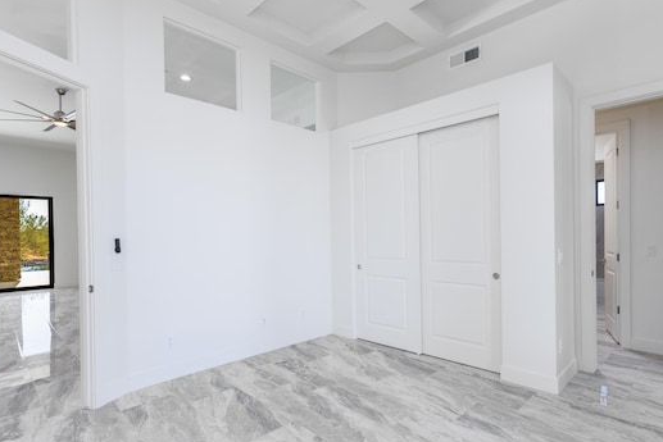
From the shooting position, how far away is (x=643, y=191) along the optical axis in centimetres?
376

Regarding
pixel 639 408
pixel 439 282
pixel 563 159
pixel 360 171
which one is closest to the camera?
pixel 639 408

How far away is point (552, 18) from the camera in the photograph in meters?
3.55

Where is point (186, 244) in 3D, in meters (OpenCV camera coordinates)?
(-1.37, 0.23, 3.39)

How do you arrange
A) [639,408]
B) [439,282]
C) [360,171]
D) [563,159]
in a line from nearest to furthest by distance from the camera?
[639,408]
[563,159]
[439,282]
[360,171]

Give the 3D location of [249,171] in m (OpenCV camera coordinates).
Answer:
(-0.89, -0.53, 3.90)

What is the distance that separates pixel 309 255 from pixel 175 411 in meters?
2.27

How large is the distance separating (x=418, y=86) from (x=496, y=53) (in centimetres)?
103

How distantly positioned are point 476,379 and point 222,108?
3566 millimetres

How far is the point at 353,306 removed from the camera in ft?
14.4

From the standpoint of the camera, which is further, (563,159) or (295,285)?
(295,285)

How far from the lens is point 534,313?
2918mm

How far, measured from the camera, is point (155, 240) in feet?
10.5

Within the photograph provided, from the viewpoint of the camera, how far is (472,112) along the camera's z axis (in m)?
3.36

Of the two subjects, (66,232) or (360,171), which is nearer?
(360,171)

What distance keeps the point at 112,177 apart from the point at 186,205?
668 mm

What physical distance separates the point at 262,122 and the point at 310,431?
3106mm

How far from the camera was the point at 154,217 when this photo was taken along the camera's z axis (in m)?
3.19

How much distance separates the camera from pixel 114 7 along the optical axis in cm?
298

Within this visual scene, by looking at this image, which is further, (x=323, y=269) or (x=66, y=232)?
(x=66, y=232)

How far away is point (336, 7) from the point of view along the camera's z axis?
381 cm

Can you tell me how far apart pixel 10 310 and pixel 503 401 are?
7.96 meters

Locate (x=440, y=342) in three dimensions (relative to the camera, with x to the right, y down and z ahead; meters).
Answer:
(1.14, 1.28, 3.63)
